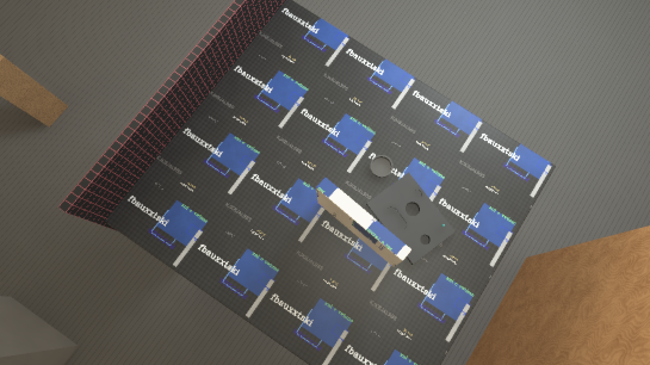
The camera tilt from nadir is 14 degrees.
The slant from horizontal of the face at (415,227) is 0 degrees.
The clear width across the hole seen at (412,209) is 0.034 m.
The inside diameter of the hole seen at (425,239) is 0.024 m.
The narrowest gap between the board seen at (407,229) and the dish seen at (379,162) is 0.024 m.
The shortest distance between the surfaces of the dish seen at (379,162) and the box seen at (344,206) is 0.110 m.
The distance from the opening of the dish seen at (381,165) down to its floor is 0.008 m.
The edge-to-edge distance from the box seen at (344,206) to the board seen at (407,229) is 0.009 m.
